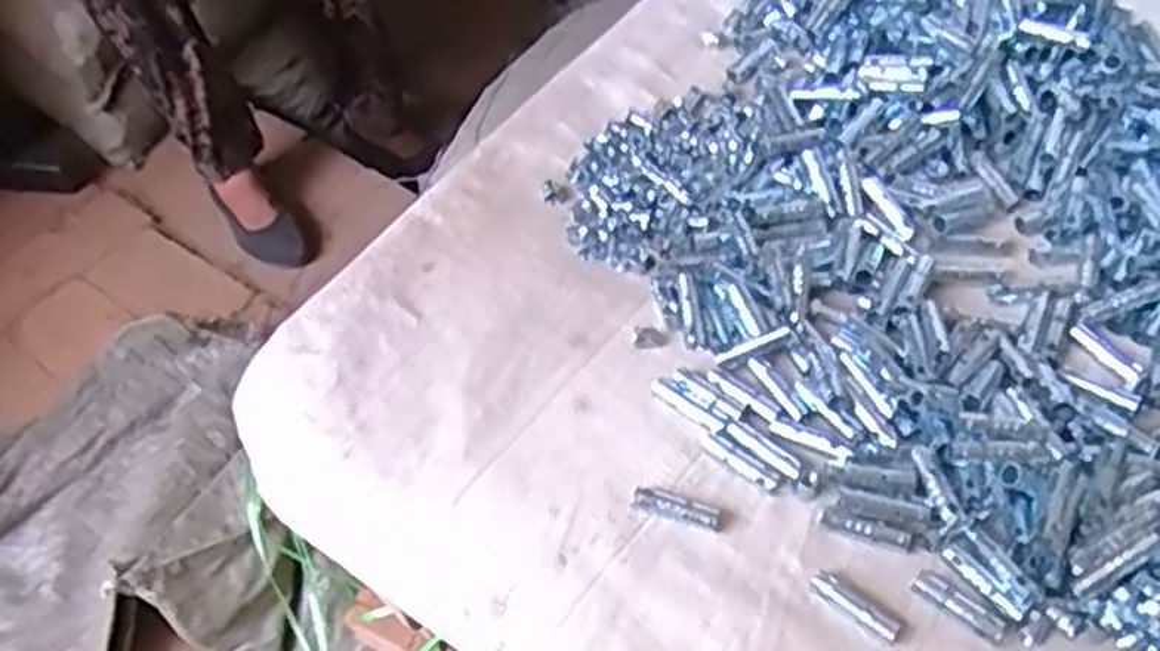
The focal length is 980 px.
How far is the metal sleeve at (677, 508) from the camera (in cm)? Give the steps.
Edges: (632, 495), (723, 519)
True size ≈ 4.5 cm
Size in pixels = √((723 - 632)² + (519 - 495)²) = 94 px
Depth = focal length · true size / size in pixels = 980 · 4.5 / 94 = 46.9 cm
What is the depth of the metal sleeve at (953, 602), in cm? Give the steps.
Edges: (916, 575), (1006, 634)
True size ≈ 4.9 cm
Size in pixels = √((1006 - 916)² + (634 - 575)²) = 108 px
Depth = focal length · true size / size in pixels = 980 · 4.9 / 108 = 44.5 cm
